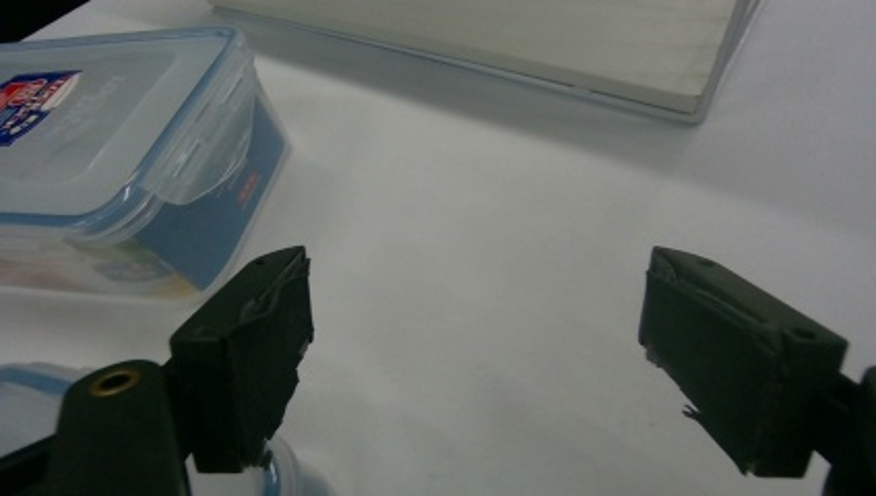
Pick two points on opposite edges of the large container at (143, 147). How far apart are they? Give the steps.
Physical span: about 12.4 cm
Edges: (143, 34), (143, 294)
Span in pixels = 294 - 34 = 260 px
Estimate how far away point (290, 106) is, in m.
0.28
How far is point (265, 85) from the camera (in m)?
0.30
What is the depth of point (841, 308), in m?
0.16
